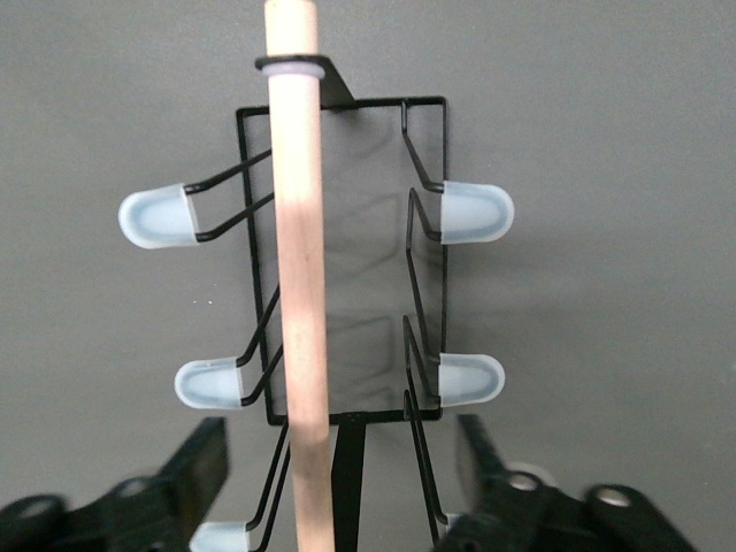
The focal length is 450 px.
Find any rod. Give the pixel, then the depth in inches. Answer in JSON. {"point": [298, 230], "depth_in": 5}
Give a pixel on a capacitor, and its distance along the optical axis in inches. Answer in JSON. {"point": null, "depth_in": null}
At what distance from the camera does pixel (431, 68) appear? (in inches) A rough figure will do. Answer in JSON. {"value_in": 11}
